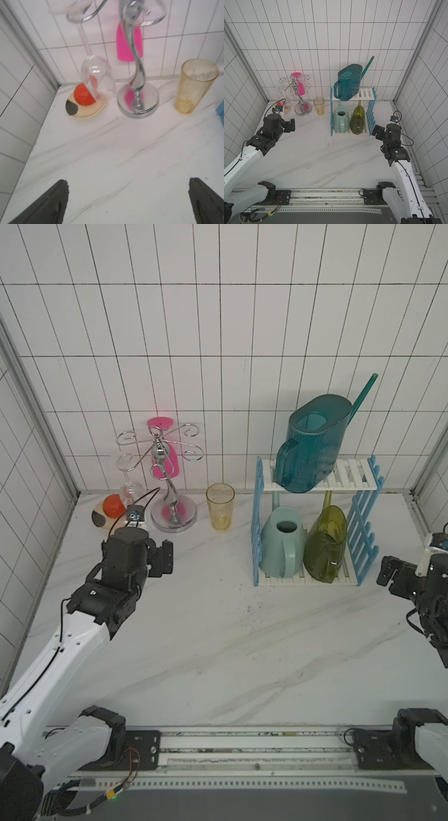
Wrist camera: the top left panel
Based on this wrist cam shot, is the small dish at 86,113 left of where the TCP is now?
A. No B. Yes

B.

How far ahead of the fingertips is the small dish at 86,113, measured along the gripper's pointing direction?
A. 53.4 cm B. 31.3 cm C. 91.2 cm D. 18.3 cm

B.

